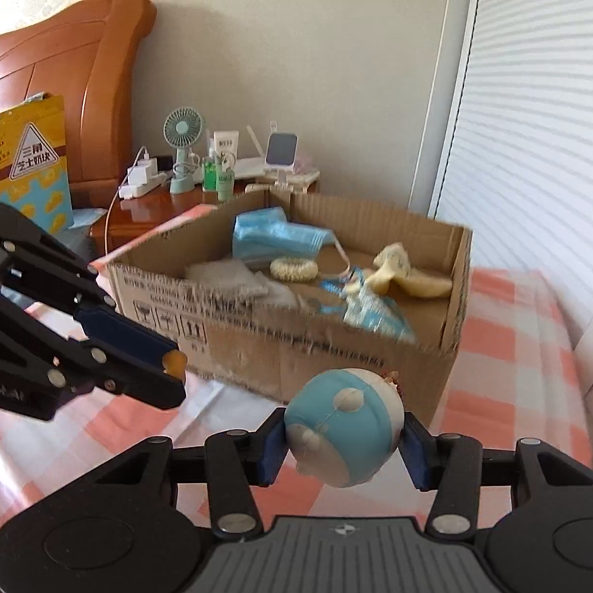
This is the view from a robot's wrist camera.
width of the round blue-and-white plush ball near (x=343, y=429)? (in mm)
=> roughly 40 mm
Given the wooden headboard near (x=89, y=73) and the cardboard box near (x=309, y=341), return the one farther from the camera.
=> the wooden headboard
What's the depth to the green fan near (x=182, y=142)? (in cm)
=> roughly 70.9 cm
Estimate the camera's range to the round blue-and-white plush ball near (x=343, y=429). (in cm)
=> roughly 11.5 cm
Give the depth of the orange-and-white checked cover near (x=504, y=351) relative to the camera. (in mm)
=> roughly 317 mm
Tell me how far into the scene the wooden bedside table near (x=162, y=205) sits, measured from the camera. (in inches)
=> roughly 27.2 in
